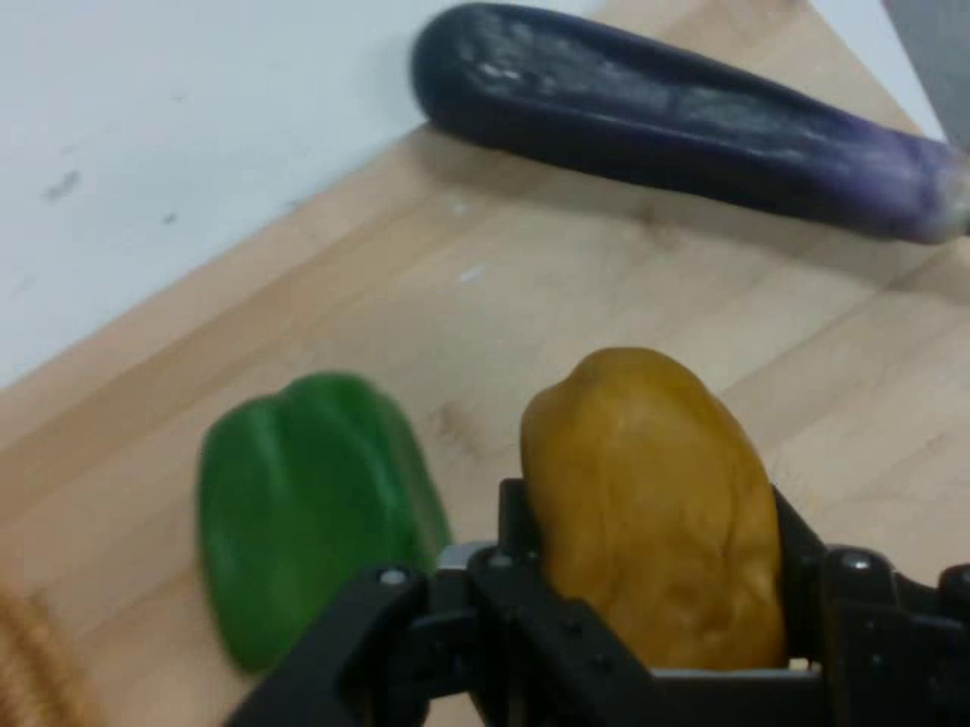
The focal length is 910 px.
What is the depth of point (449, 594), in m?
0.134
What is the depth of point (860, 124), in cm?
29.1
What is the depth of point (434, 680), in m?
0.127
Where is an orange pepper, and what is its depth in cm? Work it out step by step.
Position in the image: (652, 502)
Edges: (538, 523), (773, 499)
Apparent span = sqrt((773 - 538)^2 + (523 - 499)^2) = 236 px
Actual span ≈ 3.9 cm
Depth = focal length * actual span / apparent span = 910 * 3.9 / 236 = 15.0 cm
